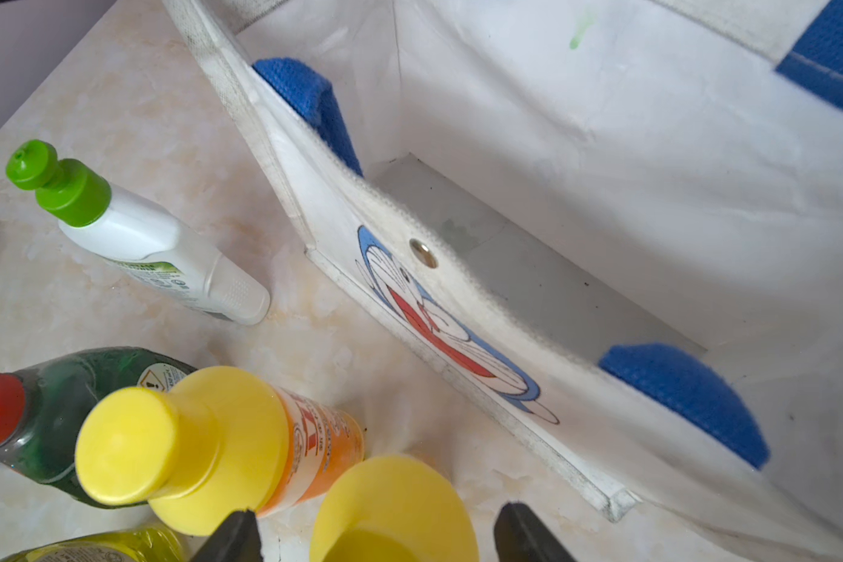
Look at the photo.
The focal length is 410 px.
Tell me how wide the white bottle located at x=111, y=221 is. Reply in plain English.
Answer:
Around 4.5 cm, I'd say.
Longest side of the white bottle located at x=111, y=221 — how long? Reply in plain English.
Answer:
Around 19.8 cm, longest side.
